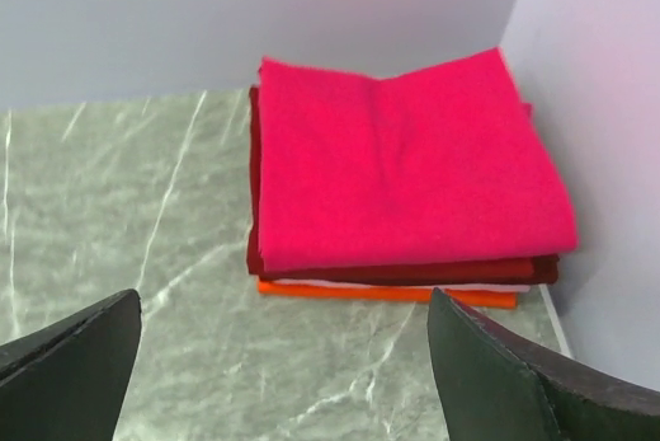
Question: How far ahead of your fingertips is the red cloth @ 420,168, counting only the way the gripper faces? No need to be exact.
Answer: ~25 centimetres.

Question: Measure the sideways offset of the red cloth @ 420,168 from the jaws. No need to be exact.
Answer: 11 centimetres to the right.

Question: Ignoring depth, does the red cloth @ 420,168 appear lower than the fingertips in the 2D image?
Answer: No.

